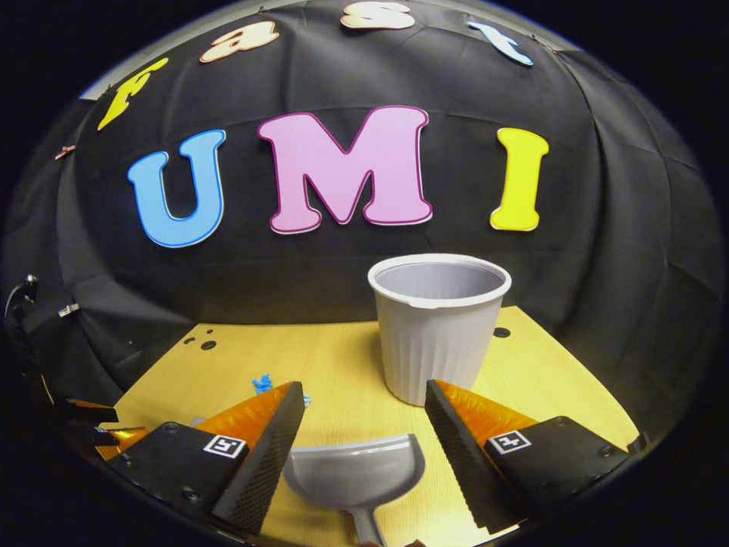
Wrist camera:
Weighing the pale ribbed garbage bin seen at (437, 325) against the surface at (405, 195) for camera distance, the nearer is the pale ribbed garbage bin seen at (437, 325).
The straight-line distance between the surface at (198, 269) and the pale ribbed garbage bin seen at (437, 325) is 0.618 m.
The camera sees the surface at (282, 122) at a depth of 0.427 m.
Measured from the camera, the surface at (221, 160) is 0.449 m away.
